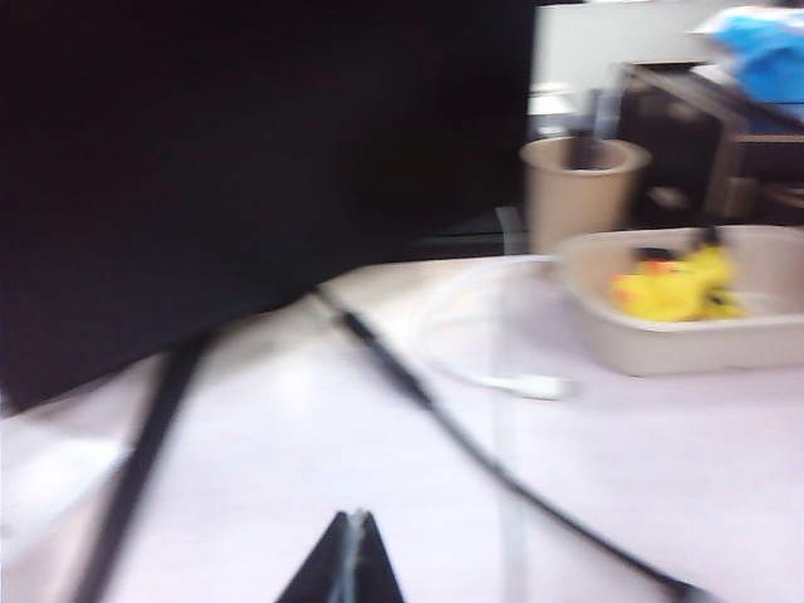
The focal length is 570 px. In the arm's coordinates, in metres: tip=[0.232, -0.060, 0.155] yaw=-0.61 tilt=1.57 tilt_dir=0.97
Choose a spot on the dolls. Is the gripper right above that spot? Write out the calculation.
Dolls: at (672, 287)
Spot straight below the gripper: below the image
Error right in the image ≈ 0.159 m
Error up in the image ≈ 0.242 m
Image right, in the arm's axes = (cos(yaw), sin(yaw)) = (cos(-0.61), sin(-0.61)) = (0.820, -0.573)
Image up, in the arm's axes = (-sin(yaw), cos(yaw)) = (0.573, 0.820)
Move = error right · image right + error up · image up = 0.159 · (0.820, -0.573) + 0.242 · (0.573, 0.820) = (0.269, 0.107) m
Goal = tip + move = (0.232, -0.060) + (0.269, 0.107) = (0.501, 0.047) m
Distance to move = √(0.269² + 0.107²) = 0.289 m
Lined up (within 0.02 m)? 0.289 ≥ 0.02, so no
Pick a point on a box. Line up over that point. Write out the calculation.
Box: at (666, 346)
Spot straight below the gripper: below the image
Error right in the image ≈ 0.139 m
Error up in the image ≈ 0.194 m
Image right, in the arm's axes = (cos(yaw), sin(yaw)) = (cos(-0.61), sin(-0.61)) = (0.820, -0.573)
Image up, in the arm's axes = (-sin(yaw), cos(yaw)) = (0.573, 0.820)
Move = error right · image right + error up · image up = 0.139 · (0.820, -0.573) + 0.194 · (0.573, 0.820) = (0.225, 0.079) m
Goal = tip + move = (0.232, -0.060) + (0.225, 0.079) = (0.457, 0.019) m
Distance to move = √(0.225² + 0.079²) = 0.238 m
Lined up to begin with (within 0.02 m)? 0.238 ≥ 0.02, so no
